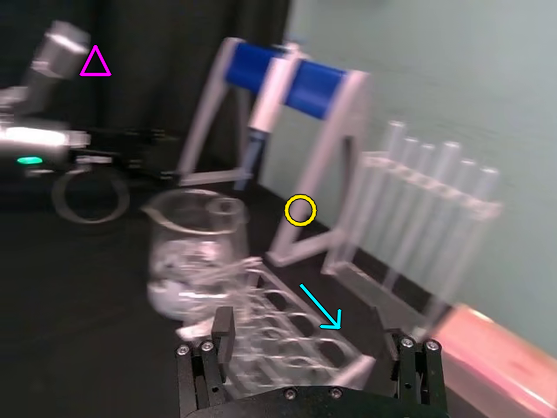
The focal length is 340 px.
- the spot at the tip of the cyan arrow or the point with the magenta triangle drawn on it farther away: the point with the magenta triangle drawn on it
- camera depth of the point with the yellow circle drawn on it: 474 mm
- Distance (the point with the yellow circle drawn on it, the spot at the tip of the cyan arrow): 160 mm
